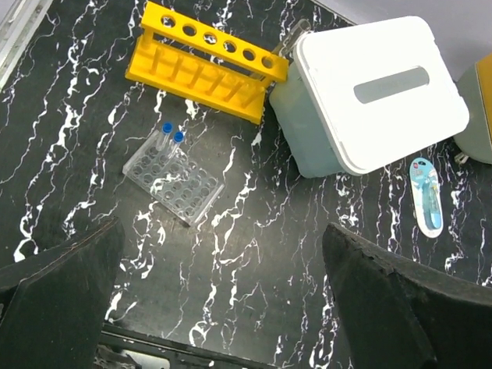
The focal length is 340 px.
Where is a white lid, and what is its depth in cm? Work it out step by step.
Pixel: (380, 129)
Edges: (354, 26), (410, 153)
Apparent span = sqrt((410 - 354)**2 + (153 - 26)**2) = 139 px
Real span ~ 21.0 cm
Distance from the camera = focal length * real span / apparent span = 340 * 21.0 / 139 = 51.4 cm
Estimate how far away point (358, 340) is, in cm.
10.9
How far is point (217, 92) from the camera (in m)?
0.565
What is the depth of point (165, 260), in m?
0.495
